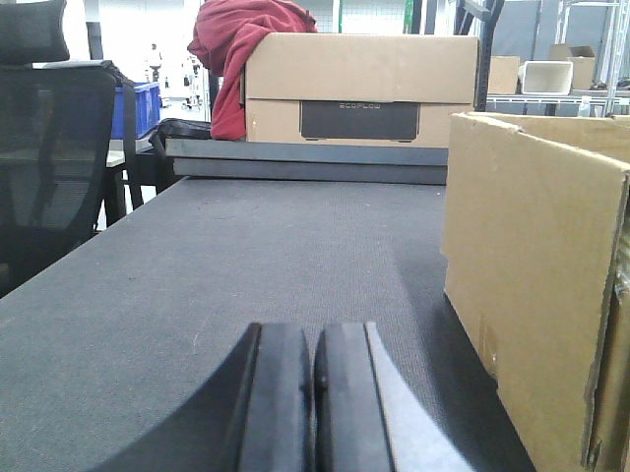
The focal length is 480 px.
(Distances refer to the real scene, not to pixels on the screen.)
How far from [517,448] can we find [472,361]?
9.5 centimetres

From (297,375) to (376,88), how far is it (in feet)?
3.061

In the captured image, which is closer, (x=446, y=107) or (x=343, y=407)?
(x=343, y=407)

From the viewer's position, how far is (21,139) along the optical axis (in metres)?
1.034

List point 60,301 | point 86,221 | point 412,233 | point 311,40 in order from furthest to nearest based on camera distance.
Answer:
point 86,221 > point 311,40 > point 412,233 > point 60,301

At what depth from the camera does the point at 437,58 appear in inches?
37.41

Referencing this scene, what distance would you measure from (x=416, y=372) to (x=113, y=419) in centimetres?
22.2

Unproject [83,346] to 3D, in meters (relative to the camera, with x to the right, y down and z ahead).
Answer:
(-0.184, 0.110, 0.408)

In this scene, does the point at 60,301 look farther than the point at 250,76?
No

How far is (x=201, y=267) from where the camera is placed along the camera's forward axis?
56.8cm

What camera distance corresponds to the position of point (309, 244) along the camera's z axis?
648 millimetres

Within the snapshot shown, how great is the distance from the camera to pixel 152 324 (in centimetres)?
44.4

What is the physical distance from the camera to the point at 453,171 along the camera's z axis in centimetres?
46.3

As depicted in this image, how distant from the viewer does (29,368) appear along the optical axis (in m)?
0.377

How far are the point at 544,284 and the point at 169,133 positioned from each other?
1211 millimetres

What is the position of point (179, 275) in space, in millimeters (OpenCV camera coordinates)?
(-139, 69, 546)

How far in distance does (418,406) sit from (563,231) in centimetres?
19.8

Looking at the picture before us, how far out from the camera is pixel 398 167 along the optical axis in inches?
38.63

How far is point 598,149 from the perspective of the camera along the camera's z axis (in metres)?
0.477

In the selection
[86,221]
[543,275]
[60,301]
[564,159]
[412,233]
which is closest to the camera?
[564,159]

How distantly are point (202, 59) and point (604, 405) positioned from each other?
1.015 metres

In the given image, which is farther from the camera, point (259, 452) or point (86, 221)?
point (86, 221)

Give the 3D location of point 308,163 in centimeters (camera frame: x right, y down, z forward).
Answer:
(1.0, -10.3, 98.6)
